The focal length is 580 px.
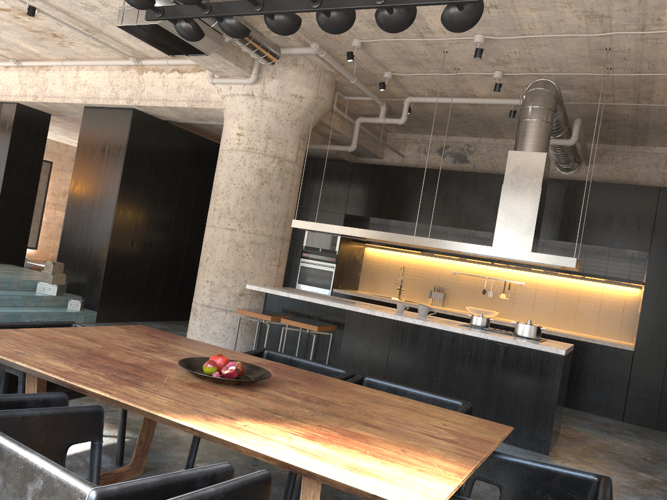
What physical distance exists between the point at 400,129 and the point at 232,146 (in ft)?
12.6

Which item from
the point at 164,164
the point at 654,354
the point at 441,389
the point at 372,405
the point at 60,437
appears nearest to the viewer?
the point at 60,437

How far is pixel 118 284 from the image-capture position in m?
8.23

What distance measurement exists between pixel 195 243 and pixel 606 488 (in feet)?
26.9

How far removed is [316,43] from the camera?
6.06 meters

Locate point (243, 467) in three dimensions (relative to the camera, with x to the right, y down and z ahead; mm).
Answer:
(-568, 1378, 3665)

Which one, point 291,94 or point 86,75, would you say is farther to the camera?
point 86,75

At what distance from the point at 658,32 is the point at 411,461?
4633 millimetres

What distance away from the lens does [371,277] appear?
10.1 m

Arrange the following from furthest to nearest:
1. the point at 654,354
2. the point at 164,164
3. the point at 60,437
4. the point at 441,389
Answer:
the point at 164,164
the point at 654,354
the point at 441,389
the point at 60,437

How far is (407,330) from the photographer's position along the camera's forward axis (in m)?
5.80

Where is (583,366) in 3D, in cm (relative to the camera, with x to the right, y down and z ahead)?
(327, 153, 755)

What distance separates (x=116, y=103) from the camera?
7.98 metres

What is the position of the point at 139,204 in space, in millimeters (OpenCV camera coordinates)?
(-2805, -655, 8362)

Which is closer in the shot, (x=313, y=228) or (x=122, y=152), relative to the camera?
(x=313, y=228)

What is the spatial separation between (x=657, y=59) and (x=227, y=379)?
5209 mm

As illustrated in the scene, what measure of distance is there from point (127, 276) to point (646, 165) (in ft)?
25.2

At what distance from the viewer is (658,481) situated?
492cm

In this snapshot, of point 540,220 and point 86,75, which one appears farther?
point 86,75

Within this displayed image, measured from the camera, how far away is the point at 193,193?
9319 mm

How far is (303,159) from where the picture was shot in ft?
24.1

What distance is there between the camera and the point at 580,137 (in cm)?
729

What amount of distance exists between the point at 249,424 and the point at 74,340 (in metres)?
1.40
